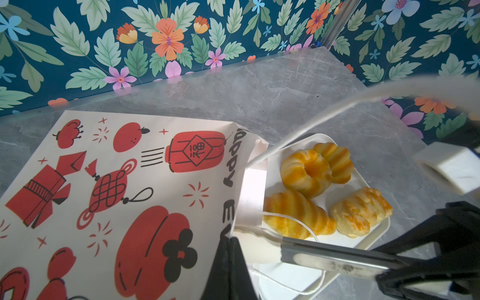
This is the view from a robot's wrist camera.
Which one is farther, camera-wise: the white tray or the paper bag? Looks like the white tray.
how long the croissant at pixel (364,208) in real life 103 mm or so.
